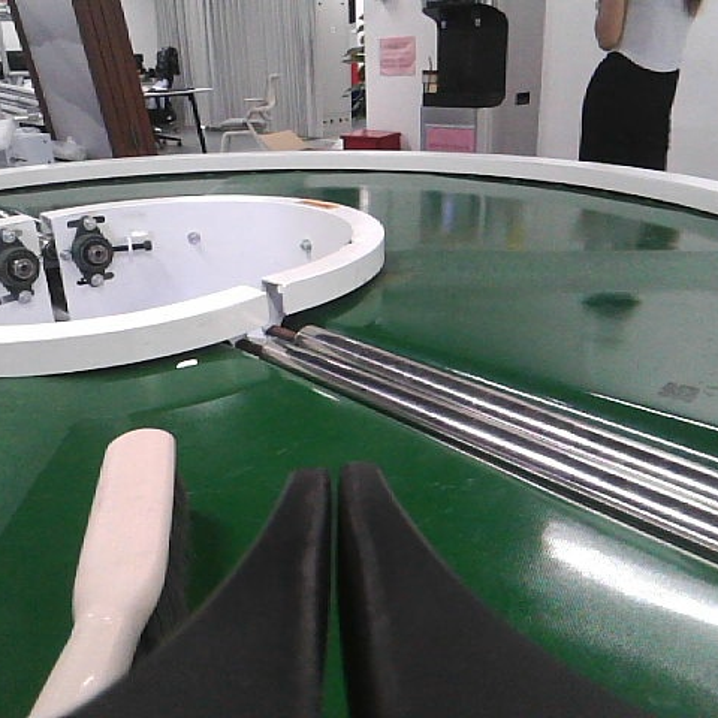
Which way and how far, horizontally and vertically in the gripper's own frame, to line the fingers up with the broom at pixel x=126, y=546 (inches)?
Shift 3.2 in left and 4.9 in down.
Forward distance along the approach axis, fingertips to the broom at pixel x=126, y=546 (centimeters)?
Roughly 15.6 cm.
